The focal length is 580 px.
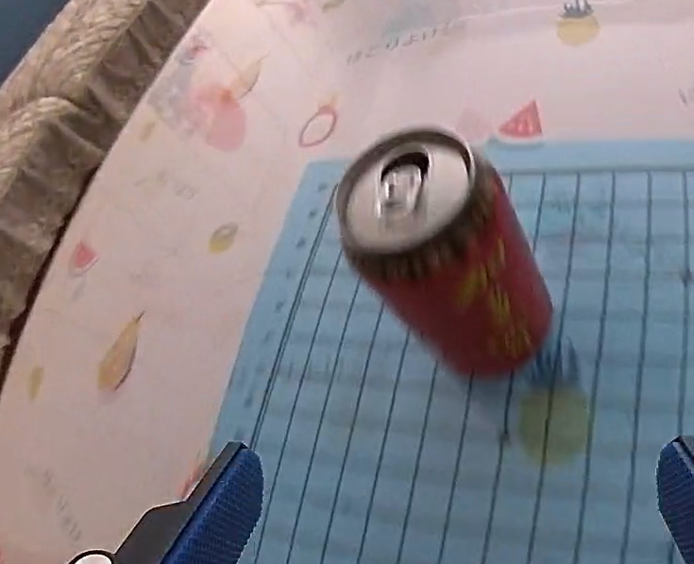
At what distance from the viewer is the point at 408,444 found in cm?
27.5

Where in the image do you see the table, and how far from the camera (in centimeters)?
(359, 56), 47.5 centimeters

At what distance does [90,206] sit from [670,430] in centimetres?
57.2

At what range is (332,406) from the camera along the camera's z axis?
1.009ft

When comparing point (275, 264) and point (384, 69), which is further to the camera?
point (384, 69)

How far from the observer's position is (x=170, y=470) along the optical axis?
13.49 inches

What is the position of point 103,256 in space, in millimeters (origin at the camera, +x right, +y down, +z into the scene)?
(-230, -24, 511)

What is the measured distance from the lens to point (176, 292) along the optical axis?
1.395 feet

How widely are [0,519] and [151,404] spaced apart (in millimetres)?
218

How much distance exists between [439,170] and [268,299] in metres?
0.199

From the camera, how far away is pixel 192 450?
1.121ft

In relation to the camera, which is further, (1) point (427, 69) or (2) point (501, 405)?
(1) point (427, 69)

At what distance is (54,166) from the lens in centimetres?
108.1

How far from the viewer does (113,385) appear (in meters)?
0.411

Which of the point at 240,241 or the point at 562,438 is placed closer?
the point at 562,438

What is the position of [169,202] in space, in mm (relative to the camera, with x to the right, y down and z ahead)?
(-159, -69, 495)

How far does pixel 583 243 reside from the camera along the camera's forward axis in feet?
0.928

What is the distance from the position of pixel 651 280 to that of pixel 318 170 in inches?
9.67
